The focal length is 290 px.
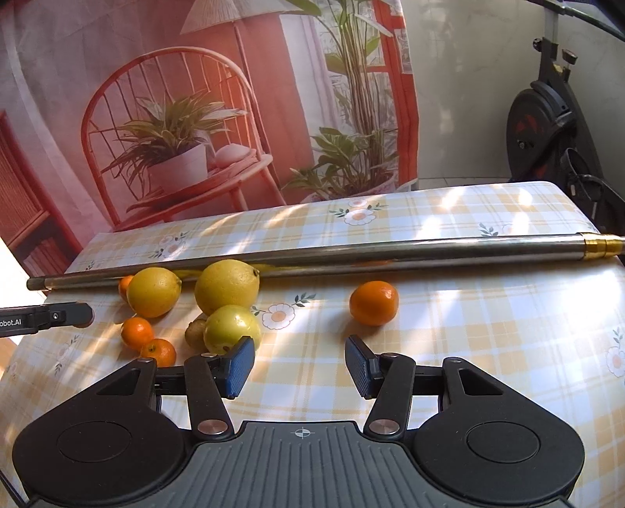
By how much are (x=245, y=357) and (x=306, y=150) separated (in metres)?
0.695

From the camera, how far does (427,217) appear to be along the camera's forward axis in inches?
12.50

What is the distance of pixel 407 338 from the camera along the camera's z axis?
215mm

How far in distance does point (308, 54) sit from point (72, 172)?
0.610 metres

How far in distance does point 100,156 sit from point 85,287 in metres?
0.309

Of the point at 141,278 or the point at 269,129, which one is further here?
the point at 269,129

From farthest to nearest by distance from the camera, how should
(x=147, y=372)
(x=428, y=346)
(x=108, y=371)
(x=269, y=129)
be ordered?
(x=269, y=129)
(x=108, y=371)
(x=428, y=346)
(x=147, y=372)

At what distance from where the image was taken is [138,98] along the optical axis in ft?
1.501

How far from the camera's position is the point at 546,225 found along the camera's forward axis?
25.6 cm

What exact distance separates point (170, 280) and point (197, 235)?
0.140 metres

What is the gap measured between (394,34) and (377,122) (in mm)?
287

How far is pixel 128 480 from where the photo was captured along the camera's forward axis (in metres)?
0.036

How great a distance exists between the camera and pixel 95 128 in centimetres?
44.8

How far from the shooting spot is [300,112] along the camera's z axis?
0.642 m

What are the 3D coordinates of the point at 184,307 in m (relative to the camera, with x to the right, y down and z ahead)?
(-0.127, 0.038, 0.304)

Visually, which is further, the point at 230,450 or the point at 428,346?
the point at 428,346

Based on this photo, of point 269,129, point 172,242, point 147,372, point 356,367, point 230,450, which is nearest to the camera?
point 230,450

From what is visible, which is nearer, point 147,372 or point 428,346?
point 147,372

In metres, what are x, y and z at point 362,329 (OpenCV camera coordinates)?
(0.052, 0.046, 0.233)

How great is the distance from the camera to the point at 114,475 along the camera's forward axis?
0.118 feet

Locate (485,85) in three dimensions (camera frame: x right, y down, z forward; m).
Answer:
(0.795, -0.802, 0.858)

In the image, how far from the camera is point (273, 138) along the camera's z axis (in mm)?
659

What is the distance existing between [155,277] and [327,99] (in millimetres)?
616
